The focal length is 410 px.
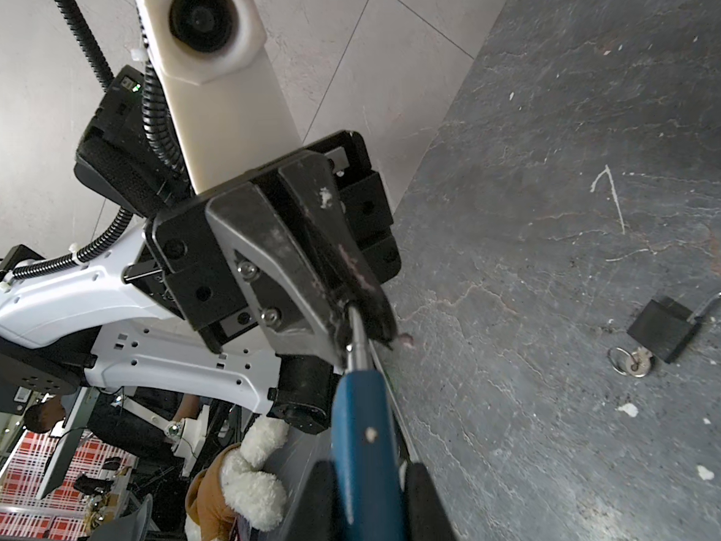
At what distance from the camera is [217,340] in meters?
0.194

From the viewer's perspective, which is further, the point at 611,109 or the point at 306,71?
the point at 306,71

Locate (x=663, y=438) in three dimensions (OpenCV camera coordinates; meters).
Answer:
(0.194, 0.100, 0.264)

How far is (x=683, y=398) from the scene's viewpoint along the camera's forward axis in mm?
260

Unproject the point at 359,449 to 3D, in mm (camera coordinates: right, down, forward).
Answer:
(0, 32, 81)

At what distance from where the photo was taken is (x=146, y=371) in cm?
45.1

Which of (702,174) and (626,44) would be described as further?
(626,44)

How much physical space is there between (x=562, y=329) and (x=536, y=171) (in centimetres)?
17.2

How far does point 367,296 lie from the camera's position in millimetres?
123

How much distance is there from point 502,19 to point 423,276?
388 mm

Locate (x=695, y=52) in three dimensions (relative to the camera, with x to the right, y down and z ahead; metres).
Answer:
(0.272, -0.166, 0.318)

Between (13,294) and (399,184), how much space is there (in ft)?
1.915

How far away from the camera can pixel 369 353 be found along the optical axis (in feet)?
0.339

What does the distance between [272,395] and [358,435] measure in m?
0.420

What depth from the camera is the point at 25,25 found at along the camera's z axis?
55.7 cm

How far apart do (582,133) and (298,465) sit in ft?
2.030

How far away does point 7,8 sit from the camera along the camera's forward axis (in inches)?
21.48

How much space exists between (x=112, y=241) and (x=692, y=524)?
17.23 inches

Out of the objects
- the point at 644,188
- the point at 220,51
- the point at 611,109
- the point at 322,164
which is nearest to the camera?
the point at 220,51

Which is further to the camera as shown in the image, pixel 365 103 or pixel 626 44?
pixel 365 103

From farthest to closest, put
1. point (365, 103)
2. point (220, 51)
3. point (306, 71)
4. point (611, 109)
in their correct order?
point (365, 103)
point (306, 71)
point (611, 109)
point (220, 51)

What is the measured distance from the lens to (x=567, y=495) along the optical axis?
1.007 feet

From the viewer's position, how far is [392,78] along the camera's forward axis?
0.697m
